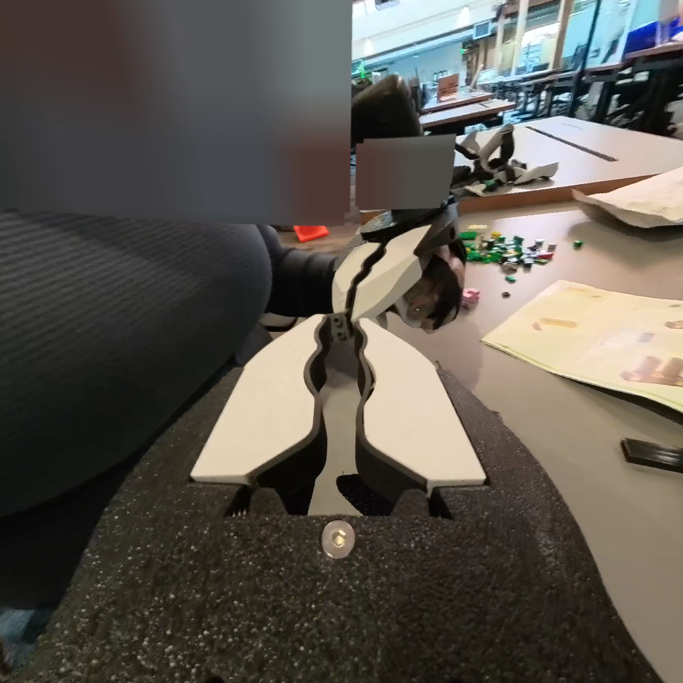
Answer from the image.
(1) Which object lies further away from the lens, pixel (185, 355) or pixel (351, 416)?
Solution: Pixel (351, 416)
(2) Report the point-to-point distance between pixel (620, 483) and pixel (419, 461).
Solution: 234 mm
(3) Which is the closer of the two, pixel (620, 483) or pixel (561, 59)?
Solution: Pixel (620, 483)
